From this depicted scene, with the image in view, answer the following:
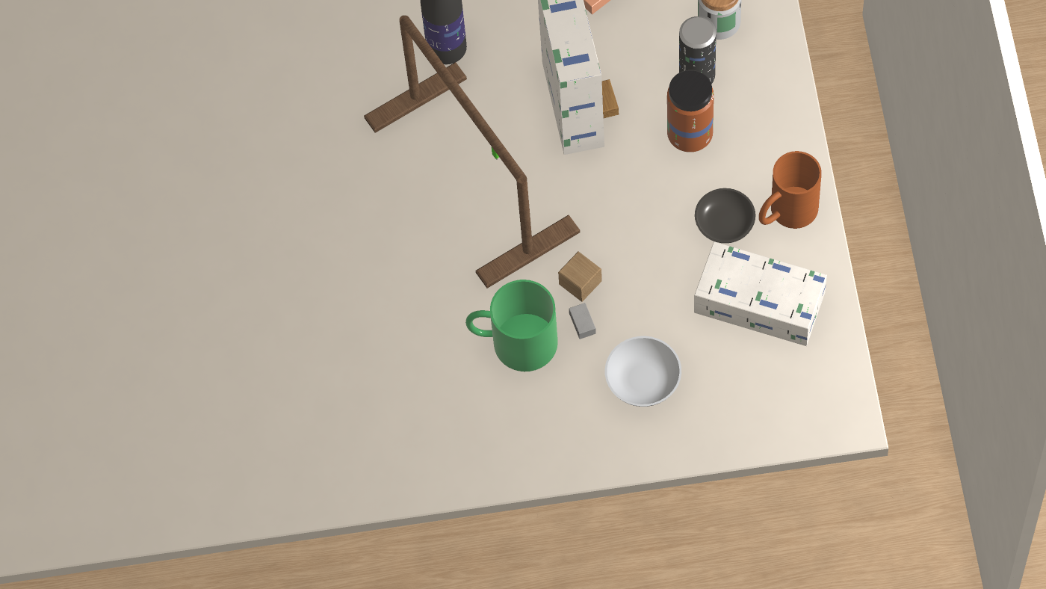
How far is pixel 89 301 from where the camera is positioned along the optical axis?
4853 millimetres

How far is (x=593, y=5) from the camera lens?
16.411 feet

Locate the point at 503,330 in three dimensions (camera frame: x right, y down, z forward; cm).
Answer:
(-2.8, 5.2, 480.2)

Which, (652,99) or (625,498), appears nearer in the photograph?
(652,99)

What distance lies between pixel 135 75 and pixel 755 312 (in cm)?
100.5

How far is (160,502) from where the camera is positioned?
4715mm

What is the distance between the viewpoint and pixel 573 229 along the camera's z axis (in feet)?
15.938

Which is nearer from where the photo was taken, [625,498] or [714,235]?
[714,235]

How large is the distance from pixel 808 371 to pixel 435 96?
697mm

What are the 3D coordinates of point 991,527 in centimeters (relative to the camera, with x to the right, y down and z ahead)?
(74.2, 36.9, 535.0)

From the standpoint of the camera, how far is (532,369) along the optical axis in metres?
4.774

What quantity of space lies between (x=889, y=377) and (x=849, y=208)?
32.6 cm

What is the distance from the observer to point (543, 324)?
4.804 m

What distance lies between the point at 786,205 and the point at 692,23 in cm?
30.0

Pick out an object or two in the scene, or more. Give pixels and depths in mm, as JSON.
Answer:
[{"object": "bowl", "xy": [642, 371], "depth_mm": 4767}, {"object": "mug", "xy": [521, 325], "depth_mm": 4805}]

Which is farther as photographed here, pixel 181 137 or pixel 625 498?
pixel 625 498

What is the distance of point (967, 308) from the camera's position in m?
5.266

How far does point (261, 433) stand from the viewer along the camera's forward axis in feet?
15.597
